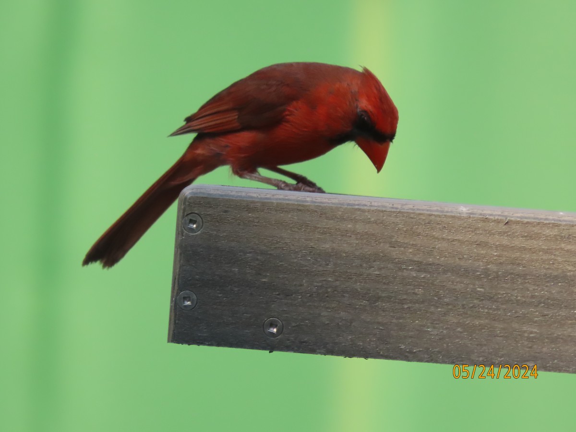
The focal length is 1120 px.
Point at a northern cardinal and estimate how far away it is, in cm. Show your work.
Location: (264, 136)
Opposite edges: (82, 263), (377, 81)
Apparent span = sqrt((377 - 82)**2 + (263 - 81)**2) = 347 px
Actual span ~ 19.5 cm
Distance = focal length * actual span / apparent span = 1120 * 19.5 / 347 = 62.9 cm
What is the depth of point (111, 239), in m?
0.60
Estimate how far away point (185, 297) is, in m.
0.45
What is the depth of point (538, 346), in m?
0.46
